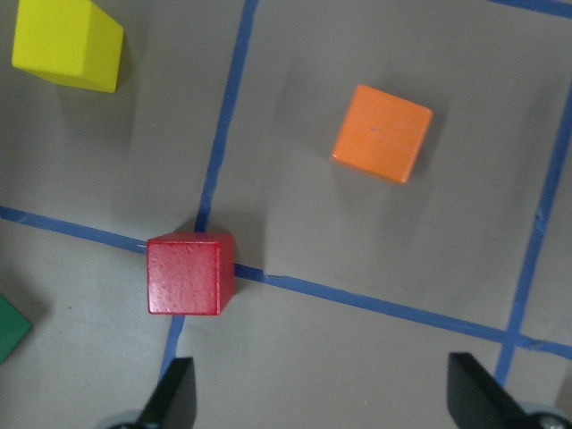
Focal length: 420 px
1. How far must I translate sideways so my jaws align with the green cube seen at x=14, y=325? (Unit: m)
0.221 m to the left
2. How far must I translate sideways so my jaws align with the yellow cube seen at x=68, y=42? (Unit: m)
0.153 m to the left
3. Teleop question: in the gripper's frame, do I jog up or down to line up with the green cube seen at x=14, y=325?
down
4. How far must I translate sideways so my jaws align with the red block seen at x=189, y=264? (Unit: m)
0.075 m to the left
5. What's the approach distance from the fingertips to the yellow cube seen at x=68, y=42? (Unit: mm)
123 mm
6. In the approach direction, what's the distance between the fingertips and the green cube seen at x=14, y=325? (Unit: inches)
5.9 in
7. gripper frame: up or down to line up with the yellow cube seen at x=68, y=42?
up
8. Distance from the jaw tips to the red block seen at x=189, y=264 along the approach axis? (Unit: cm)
11.0 cm
